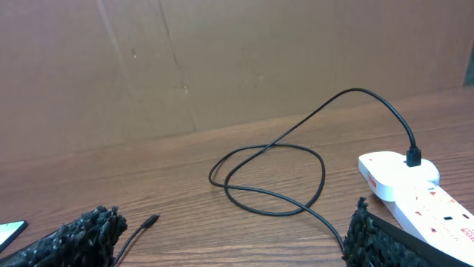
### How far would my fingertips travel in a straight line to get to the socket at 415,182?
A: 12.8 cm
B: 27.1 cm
B

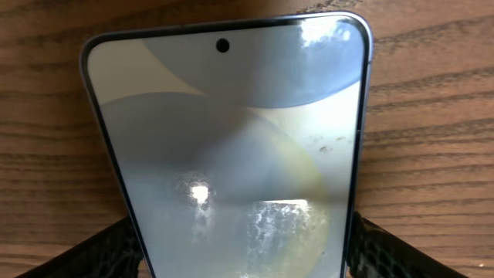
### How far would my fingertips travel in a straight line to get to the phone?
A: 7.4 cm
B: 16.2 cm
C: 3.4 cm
C

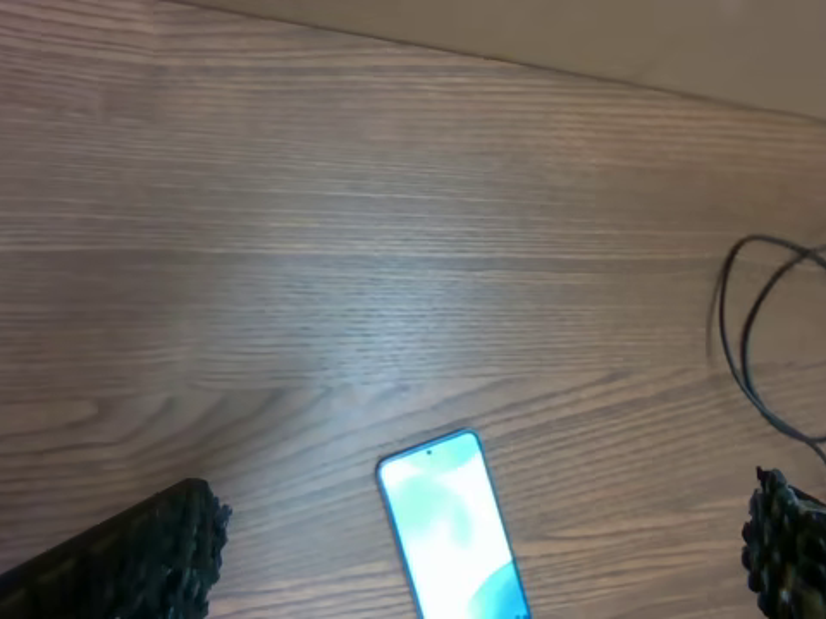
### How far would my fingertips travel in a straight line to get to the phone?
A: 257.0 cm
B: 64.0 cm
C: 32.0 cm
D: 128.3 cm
C

